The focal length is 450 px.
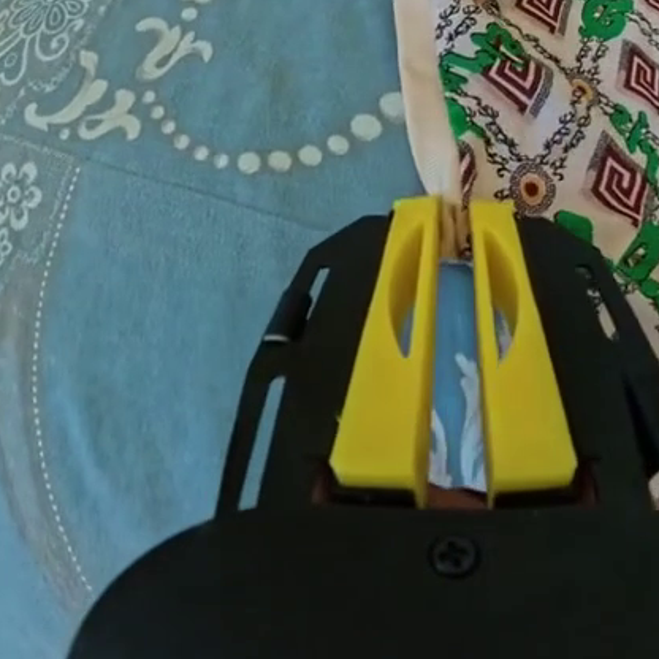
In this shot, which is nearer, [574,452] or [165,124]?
[574,452]

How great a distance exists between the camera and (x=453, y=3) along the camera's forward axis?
0.200m

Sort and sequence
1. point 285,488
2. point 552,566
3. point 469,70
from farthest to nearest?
point 469,70 → point 285,488 → point 552,566

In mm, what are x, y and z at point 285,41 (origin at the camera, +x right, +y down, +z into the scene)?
(-33, -158, 220)

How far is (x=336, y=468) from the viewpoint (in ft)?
0.235

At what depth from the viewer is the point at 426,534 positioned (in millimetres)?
56

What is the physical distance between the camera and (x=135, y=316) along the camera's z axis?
210mm

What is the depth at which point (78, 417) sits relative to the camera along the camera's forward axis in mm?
208

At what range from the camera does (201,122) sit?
217mm

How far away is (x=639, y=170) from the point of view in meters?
0.202

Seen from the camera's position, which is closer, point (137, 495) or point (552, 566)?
point (552, 566)

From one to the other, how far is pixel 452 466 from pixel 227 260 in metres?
0.139

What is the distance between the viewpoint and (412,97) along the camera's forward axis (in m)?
0.205

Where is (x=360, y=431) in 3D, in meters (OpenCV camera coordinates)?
(0.005, 0.017, 0.074)

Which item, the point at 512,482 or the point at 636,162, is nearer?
the point at 512,482

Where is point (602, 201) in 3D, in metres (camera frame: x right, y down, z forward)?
(0.147, -0.065, 0.202)

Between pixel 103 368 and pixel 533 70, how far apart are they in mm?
277

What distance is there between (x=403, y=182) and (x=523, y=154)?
6.7cm

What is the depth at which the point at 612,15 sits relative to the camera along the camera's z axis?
0.207 m

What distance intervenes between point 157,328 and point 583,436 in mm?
189

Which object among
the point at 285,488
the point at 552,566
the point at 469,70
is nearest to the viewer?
the point at 552,566

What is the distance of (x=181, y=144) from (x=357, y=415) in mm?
194

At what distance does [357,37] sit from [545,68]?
0.375 ft
